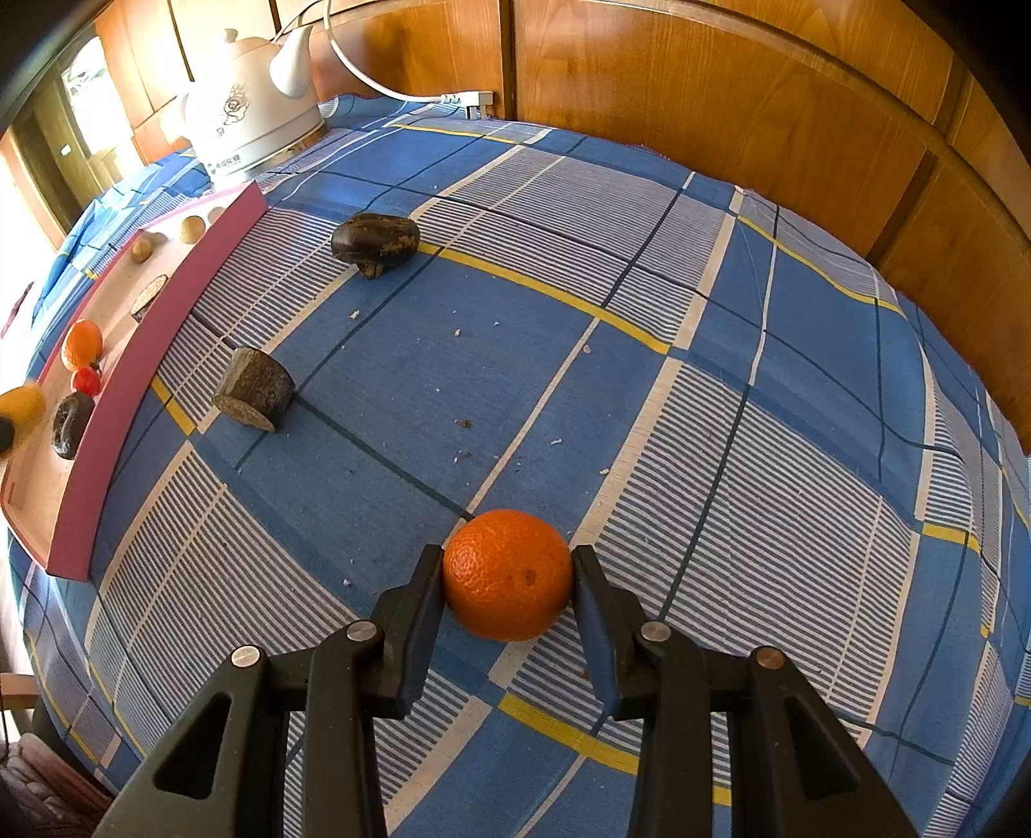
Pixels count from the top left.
**Question:** For my lab report, what is the width of the orange? In mm, please. Just the number.
**Answer:** 36

**Question:** Please determine how far apart the cut stump located at (252, 397) and the orange located at (508, 573) are. In mm, please. Just the number.
**Answer:** 119

**Question:** Is the orange nearer to the camera than the cut stump, or the other way round?
**Answer:** orange

